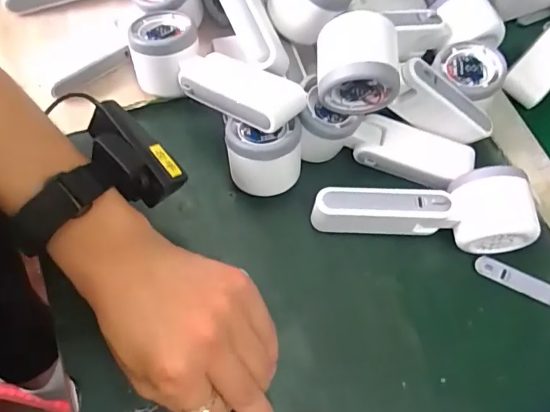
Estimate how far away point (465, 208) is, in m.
0.330
